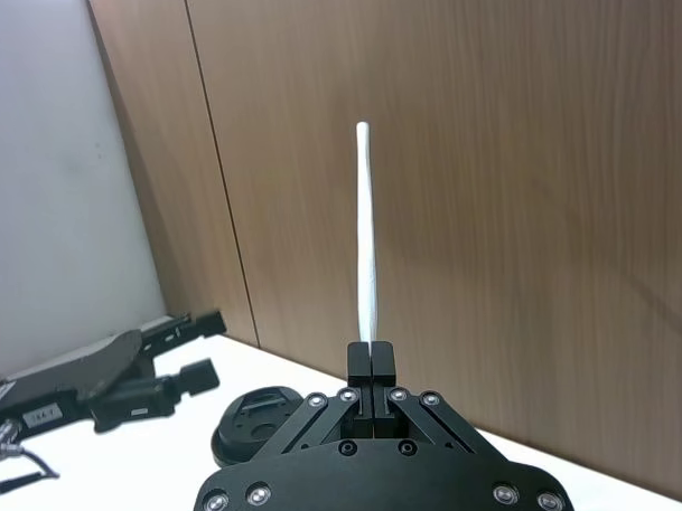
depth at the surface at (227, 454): 13 in
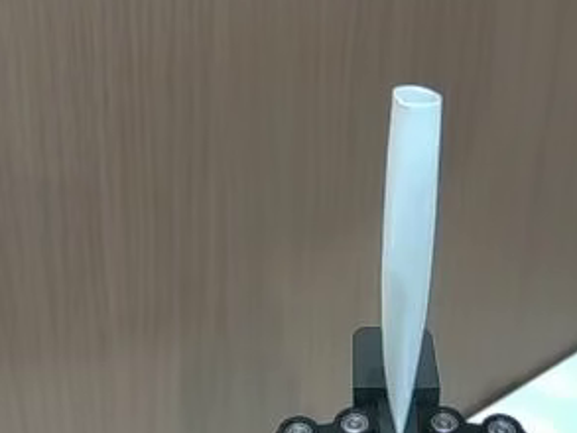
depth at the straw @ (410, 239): 6 in
